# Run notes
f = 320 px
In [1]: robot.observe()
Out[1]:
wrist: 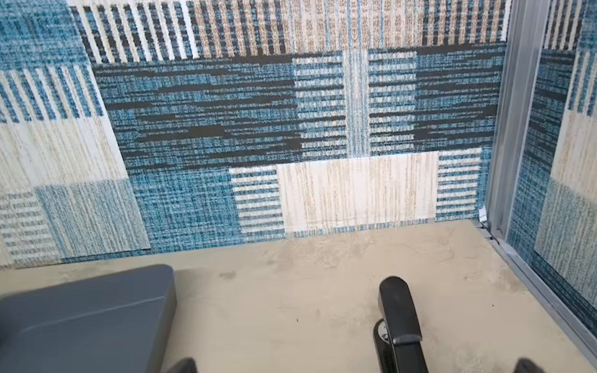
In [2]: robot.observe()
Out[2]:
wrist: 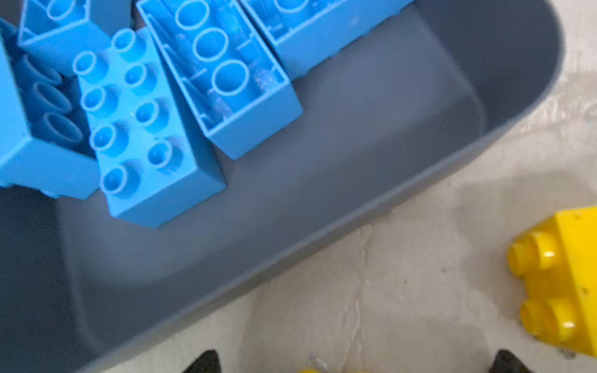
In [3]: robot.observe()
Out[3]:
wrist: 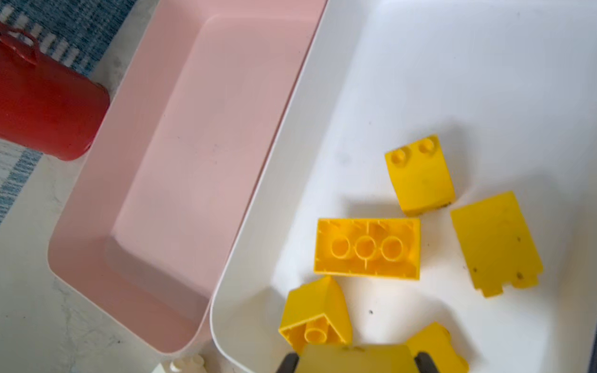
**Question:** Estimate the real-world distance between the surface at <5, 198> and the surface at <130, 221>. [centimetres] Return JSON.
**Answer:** {"answer_cm": 29.3}

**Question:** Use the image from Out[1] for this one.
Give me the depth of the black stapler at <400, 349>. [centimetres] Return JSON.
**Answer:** {"answer_cm": 23.9}

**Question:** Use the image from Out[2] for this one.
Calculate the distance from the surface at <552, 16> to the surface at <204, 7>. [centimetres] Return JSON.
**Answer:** {"answer_cm": 11.5}

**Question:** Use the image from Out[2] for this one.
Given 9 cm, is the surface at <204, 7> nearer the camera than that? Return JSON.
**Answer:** {"answer": false}

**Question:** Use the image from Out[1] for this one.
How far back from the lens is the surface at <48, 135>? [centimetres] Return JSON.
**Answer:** {"answer_cm": 50.2}

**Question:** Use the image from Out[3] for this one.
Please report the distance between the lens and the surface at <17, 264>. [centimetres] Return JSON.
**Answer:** {"answer_cm": 40.3}

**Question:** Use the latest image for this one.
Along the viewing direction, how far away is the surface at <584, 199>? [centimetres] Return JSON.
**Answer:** {"answer_cm": 14.3}

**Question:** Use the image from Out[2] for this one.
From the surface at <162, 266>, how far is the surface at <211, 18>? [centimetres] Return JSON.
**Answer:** {"answer_cm": 8.7}

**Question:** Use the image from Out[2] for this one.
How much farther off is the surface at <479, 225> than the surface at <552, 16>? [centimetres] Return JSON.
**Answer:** {"answer_cm": 2.8}

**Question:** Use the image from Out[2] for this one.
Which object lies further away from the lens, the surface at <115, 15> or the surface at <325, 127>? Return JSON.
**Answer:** {"answer": "surface at <115, 15>"}

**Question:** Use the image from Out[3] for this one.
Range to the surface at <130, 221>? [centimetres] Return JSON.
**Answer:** {"answer_cm": 32.7}

